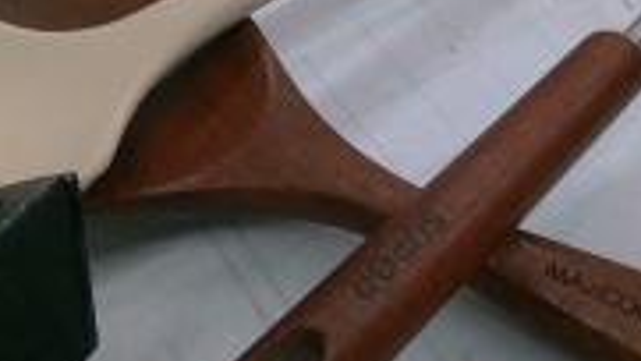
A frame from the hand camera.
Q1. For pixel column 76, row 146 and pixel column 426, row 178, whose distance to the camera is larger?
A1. pixel column 426, row 178

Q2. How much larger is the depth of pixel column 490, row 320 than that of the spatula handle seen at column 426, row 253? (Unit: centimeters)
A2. 2.5 cm

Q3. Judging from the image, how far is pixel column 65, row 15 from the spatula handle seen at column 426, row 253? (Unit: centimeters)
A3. 10.5 cm

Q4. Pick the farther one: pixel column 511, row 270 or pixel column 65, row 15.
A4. pixel column 65, row 15

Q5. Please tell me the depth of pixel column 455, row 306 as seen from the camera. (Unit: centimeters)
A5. 16.6 cm

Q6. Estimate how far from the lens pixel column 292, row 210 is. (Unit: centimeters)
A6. 16.3 cm

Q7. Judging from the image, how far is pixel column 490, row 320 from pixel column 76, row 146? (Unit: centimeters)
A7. 9.2 cm

